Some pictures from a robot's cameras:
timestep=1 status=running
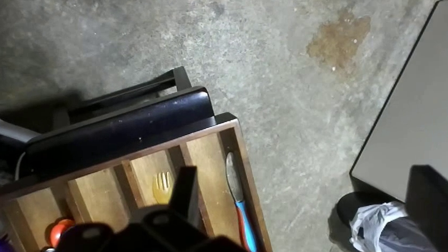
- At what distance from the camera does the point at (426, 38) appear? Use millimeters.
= 1388
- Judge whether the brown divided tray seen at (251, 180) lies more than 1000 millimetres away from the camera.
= No
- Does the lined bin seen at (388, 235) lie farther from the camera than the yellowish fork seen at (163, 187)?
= Yes
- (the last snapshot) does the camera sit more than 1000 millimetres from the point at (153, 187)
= No
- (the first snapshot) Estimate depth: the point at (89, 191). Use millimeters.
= 491
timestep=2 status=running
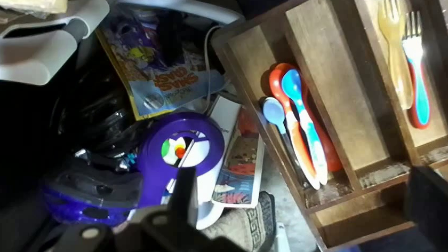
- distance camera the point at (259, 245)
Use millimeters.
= 1175
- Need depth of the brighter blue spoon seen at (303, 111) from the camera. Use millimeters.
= 439
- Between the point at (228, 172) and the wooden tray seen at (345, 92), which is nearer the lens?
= wooden tray seen at (345, 92)
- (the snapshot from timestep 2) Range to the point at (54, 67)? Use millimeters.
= 404
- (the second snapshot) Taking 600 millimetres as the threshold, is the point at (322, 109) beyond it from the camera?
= No
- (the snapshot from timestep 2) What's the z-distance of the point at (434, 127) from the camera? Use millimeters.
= 450
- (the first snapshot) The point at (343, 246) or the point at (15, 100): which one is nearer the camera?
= point at (15, 100)
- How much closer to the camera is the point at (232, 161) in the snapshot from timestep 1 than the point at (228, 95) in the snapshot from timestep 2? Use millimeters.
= 410
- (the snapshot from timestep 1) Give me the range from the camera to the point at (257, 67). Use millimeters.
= 1253
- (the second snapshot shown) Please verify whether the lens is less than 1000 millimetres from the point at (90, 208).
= Yes
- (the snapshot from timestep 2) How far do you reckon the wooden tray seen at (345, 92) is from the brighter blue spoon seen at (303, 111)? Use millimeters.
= 56
